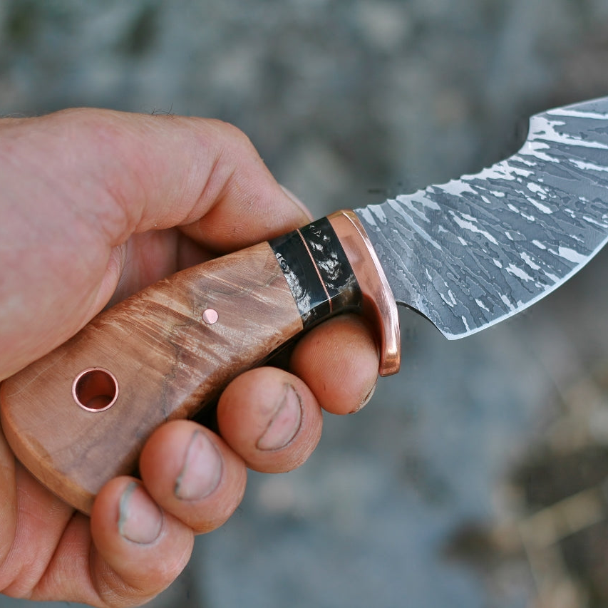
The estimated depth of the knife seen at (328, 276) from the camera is 0.199 m.
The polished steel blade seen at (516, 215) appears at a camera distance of 0.213 m.
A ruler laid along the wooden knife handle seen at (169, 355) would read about 0.091 m.
